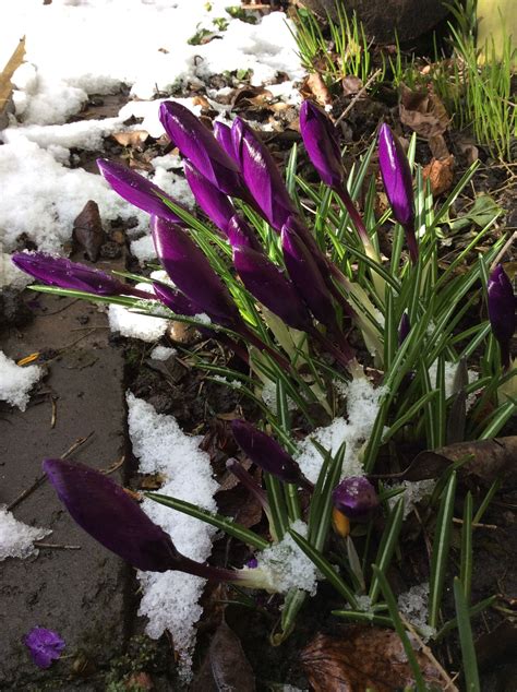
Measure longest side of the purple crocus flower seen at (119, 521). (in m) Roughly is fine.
Approximately 0.06m
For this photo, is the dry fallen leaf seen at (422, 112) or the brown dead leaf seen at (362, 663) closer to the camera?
The brown dead leaf
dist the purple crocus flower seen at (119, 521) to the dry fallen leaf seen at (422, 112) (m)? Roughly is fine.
Approximately 0.35m
